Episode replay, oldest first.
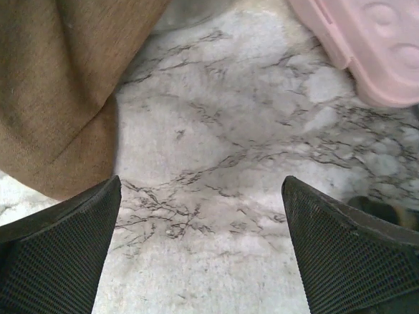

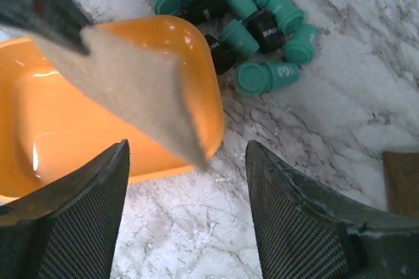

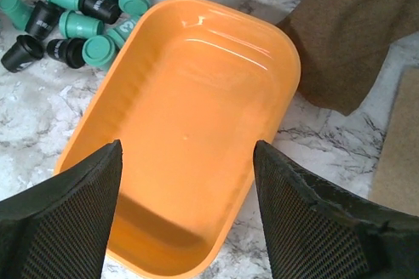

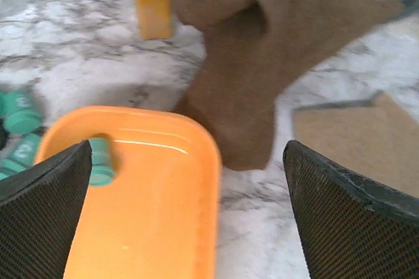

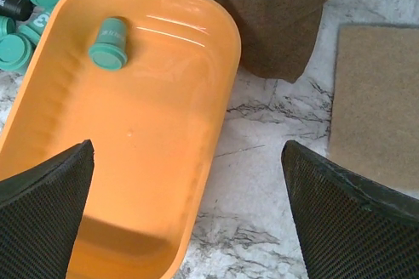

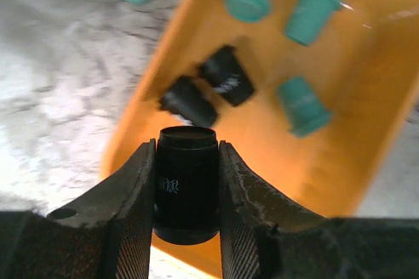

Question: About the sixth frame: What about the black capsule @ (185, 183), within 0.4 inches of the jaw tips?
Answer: nope

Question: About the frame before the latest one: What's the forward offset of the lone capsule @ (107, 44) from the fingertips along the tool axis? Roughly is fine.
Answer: 6 inches

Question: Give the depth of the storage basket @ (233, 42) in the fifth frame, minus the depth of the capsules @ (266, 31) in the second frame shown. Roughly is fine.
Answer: -5 inches

